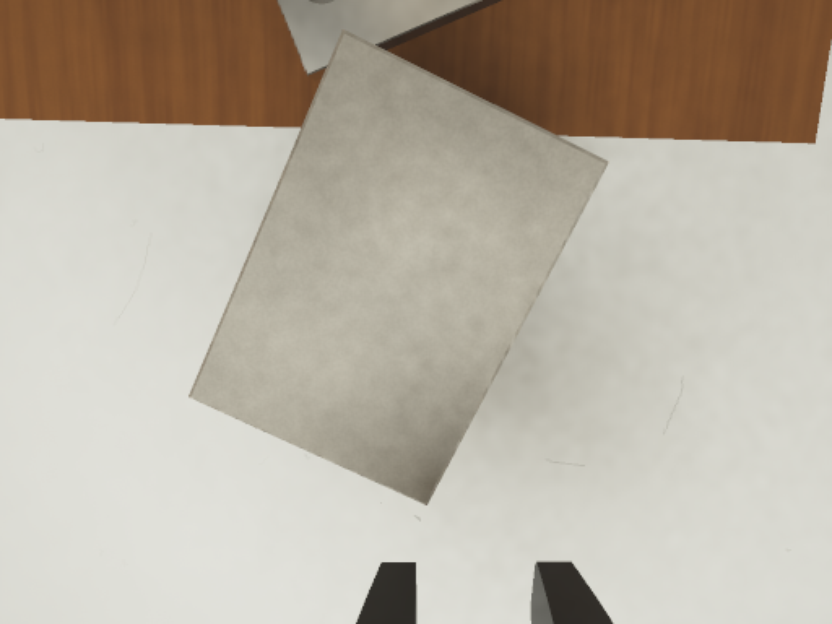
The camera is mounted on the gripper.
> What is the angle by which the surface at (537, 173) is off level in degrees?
about 0 deg
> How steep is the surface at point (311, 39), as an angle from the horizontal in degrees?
about 0 deg
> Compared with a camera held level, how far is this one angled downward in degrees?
about 77 deg
